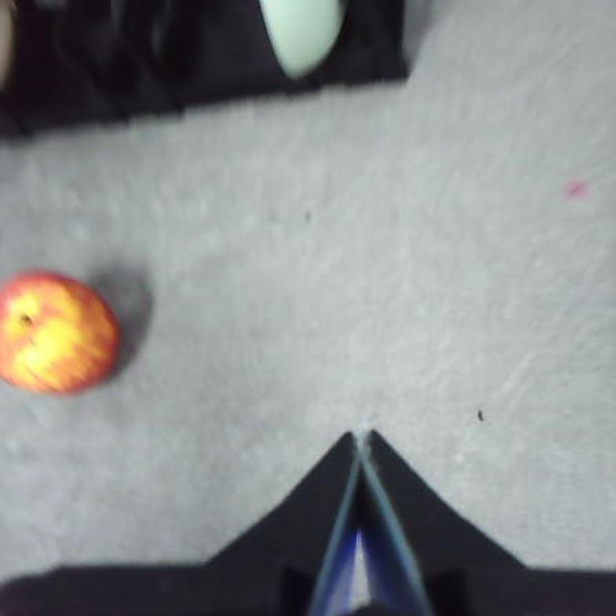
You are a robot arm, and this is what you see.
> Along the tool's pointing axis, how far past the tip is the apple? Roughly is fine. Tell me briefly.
Close to 22cm.
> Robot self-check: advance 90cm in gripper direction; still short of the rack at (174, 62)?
No
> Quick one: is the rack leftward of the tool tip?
Yes
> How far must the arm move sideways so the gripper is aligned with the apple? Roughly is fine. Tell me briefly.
Something like 18cm to the left.
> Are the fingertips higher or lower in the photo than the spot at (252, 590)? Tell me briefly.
In the photo, the fingertips appear higher than the spot at (252, 590).
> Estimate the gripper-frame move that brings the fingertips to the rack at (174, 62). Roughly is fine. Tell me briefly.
You'd move 13cm to the left, 9cm up and 37cm forward.
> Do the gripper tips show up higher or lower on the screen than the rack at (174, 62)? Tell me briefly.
The gripper tips are lower in the shot.
